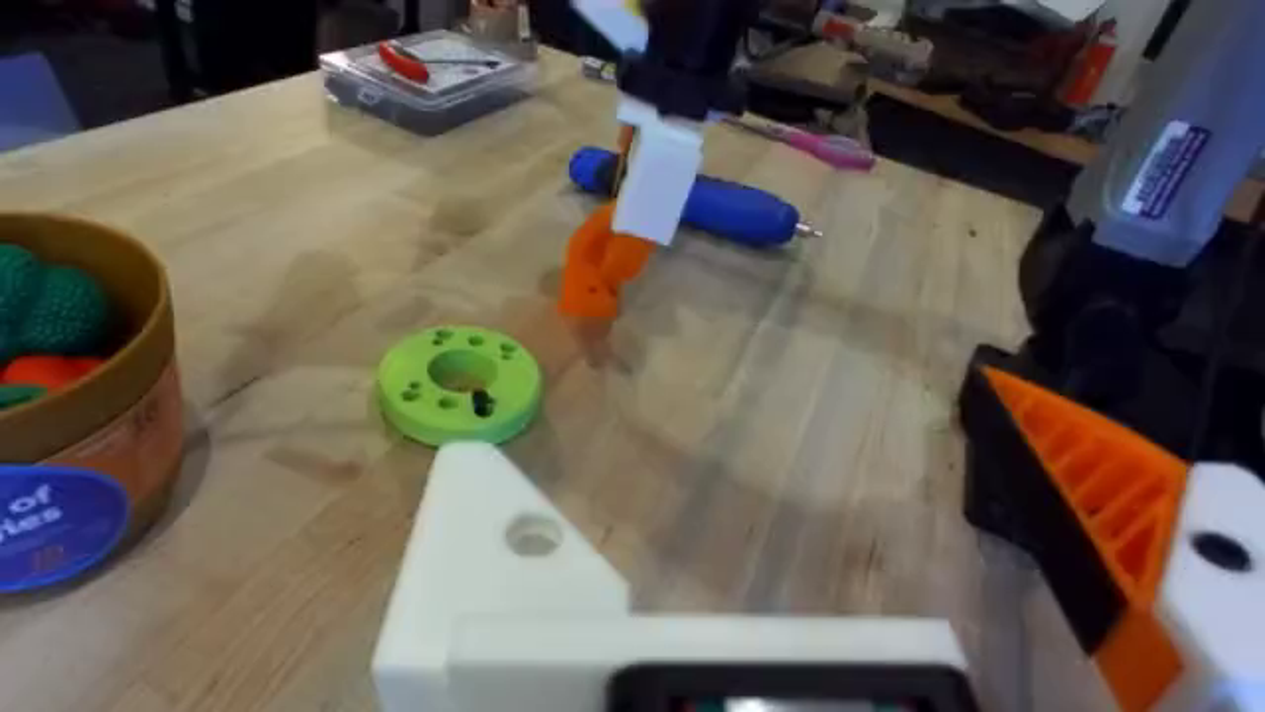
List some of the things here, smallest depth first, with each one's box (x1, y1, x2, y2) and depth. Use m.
1. brown round container: [0, 214, 182, 542], 0.259 m
2. red toy: [0, 356, 105, 390], 0.277 m
3. dark green textured toy: [0, 243, 109, 366], 0.284 m
4. green round disc: [378, 326, 542, 445], 0.410 m
5. blue electric screwdriver: [569, 146, 820, 249], 0.610 m
6. clear plastic box: [320, 30, 536, 136], 0.694 m

